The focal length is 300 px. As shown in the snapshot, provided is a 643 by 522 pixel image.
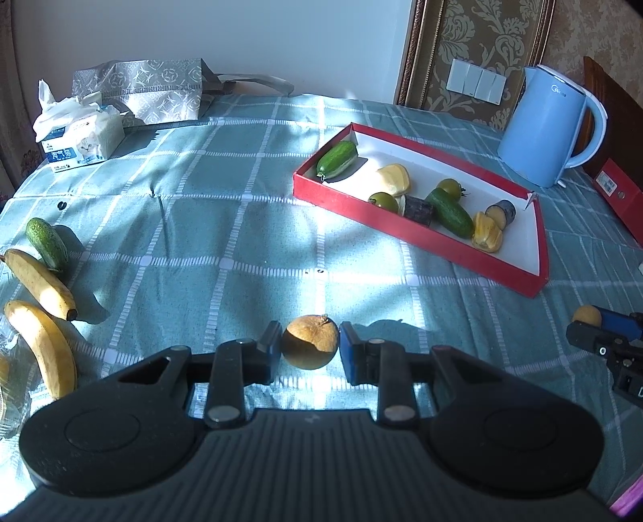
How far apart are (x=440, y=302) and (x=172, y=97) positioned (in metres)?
0.528

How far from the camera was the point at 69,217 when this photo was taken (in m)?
0.304

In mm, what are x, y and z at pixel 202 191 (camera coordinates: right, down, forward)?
(-134, -77, 345)

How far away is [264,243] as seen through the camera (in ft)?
0.984

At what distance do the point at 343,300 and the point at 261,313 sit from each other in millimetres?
73

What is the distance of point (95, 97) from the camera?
1.227 feet

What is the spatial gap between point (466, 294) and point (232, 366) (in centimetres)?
26.5

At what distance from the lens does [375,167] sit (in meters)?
0.408

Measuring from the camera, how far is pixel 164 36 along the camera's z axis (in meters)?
0.555

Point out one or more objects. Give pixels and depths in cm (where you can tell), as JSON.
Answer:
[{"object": "checked tablecloth", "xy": [225, 225], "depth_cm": 30.6}, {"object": "tissue pack", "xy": [78, 137], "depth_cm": 34.1}, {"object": "round brown fruit", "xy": [310, 342], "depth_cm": 13.6}, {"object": "patterned bag", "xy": [139, 90], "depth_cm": 42.2}, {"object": "small cucumber", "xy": [46, 243]}]

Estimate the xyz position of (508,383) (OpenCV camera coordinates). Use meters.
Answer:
(0.053, 0.035, 0.063)

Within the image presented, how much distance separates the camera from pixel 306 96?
58.3cm

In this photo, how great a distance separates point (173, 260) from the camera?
0.272 m

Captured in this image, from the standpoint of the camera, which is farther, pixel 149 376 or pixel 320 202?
pixel 320 202

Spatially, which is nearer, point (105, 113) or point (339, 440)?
point (339, 440)

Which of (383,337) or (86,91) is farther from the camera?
(86,91)

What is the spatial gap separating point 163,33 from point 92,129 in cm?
43.5

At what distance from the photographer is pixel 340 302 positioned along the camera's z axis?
0.261 m
